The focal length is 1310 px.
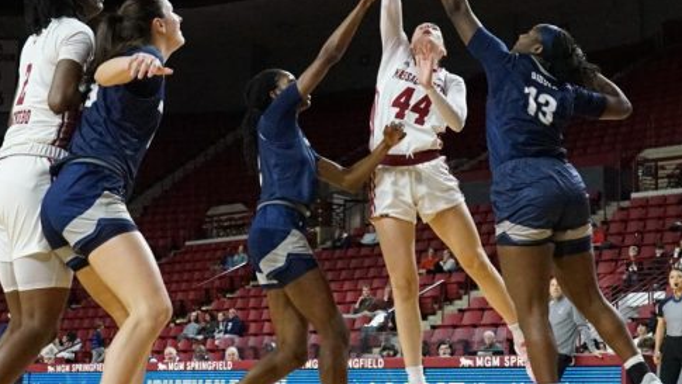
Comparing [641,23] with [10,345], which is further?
[641,23]

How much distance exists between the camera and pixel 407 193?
7680 millimetres

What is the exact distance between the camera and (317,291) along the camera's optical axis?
6188 millimetres

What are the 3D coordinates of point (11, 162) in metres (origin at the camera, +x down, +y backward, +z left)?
(-0.13, -5.49, 1.36)

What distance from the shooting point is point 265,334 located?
20.3 meters

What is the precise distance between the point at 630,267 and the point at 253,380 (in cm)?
1261

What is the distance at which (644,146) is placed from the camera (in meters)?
25.1

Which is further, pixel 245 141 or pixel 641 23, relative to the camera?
pixel 641 23

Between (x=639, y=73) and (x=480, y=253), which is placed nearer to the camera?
(x=480, y=253)

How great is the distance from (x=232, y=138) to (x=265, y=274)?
28117 millimetres

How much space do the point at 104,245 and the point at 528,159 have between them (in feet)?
7.86

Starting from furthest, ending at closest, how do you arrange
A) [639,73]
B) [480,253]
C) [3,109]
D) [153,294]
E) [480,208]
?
[3,109] → [639,73] → [480,208] → [480,253] → [153,294]

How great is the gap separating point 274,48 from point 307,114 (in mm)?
2556

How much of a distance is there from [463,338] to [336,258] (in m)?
6.35

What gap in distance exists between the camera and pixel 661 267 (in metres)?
18.4

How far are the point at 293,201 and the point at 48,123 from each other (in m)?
1.39

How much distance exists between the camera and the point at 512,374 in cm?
1297

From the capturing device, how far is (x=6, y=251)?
18.3ft

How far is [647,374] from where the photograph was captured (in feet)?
21.4

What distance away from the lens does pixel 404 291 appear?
7714mm

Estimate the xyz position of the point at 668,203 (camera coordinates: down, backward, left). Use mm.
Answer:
(184, -21311, -5355)

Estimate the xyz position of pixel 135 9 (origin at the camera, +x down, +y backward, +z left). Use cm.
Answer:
(-74, -529, 83)

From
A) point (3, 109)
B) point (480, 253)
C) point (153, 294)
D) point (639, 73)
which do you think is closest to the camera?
point (153, 294)
